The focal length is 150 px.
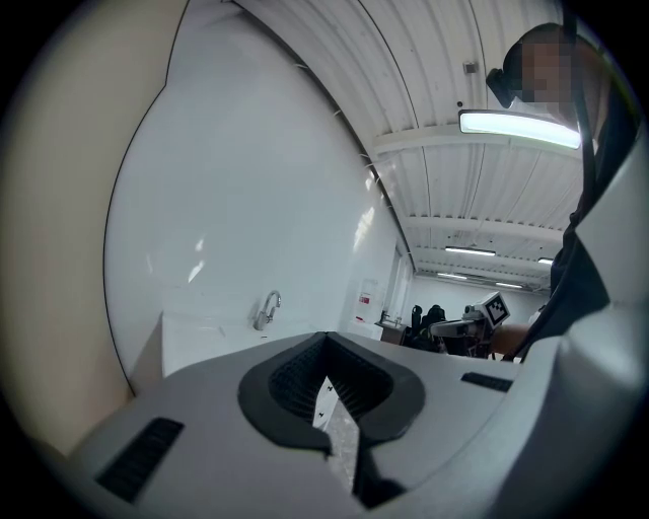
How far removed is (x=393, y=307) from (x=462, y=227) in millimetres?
3012

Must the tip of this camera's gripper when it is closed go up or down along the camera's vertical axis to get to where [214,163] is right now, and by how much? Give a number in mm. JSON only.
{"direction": "up", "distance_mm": 534}

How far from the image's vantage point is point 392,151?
1615 millimetres

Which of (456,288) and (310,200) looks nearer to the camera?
(310,200)

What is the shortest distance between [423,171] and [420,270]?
16.877 feet

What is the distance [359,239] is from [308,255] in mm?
880

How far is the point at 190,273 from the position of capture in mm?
581

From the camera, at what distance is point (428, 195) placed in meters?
2.16

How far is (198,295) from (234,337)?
0.907 ft

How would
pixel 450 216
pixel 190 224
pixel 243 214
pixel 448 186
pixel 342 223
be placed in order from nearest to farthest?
1. pixel 190 224
2. pixel 243 214
3. pixel 342 223
4. pixel 448 186
5. pixel 450 216

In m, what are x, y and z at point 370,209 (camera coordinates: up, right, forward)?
(0.713, 0.640, 2.030)

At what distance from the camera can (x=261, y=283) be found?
0.89 metres

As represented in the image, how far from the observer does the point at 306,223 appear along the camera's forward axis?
1.13 metres

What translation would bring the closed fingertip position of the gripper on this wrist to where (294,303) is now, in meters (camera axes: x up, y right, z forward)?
(-0.276, -0.236, 1.018)

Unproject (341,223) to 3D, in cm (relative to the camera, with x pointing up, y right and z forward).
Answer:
(36.7, 16.4, 149.2)

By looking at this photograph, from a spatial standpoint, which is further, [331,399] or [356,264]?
[356,264]

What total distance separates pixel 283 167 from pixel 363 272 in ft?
5.21

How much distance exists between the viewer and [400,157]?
1681 millimetres

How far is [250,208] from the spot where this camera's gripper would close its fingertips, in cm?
86.8

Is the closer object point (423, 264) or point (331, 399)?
point (331, 399)

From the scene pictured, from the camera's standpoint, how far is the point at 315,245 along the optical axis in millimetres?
1245

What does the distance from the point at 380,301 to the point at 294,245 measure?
105.0 cm

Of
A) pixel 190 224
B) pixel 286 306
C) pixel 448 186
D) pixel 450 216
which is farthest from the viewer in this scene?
pixel 450 216

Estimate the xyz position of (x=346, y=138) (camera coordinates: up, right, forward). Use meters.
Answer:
(1.339, 0.236, 1.412)

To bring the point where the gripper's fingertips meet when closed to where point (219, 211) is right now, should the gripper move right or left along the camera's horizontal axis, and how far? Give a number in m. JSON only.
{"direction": "left", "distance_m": 0.531}

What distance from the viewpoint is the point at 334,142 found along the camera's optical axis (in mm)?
1263

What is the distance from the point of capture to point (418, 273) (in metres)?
5.88
